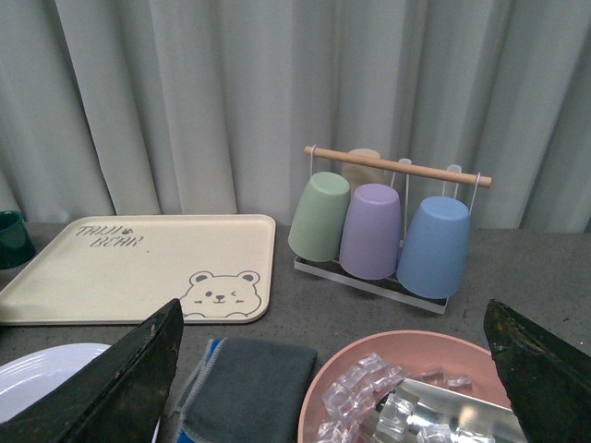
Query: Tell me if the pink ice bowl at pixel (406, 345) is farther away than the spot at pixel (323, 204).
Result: no
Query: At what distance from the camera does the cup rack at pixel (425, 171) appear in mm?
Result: 474
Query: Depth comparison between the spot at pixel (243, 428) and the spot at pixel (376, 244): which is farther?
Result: spot at pixel (376, 244)
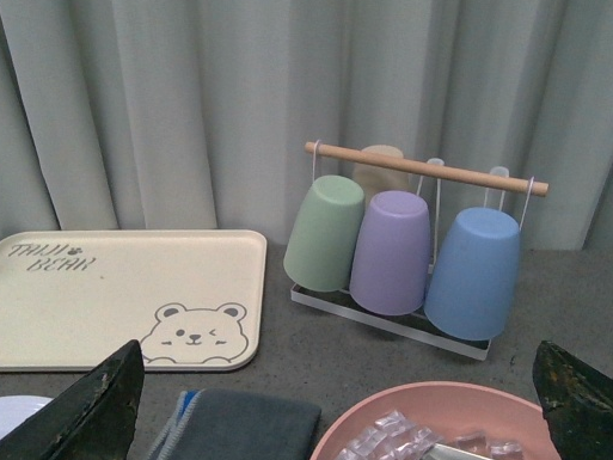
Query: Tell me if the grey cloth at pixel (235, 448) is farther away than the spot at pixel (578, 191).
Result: no
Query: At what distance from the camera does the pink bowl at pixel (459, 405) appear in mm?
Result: 334
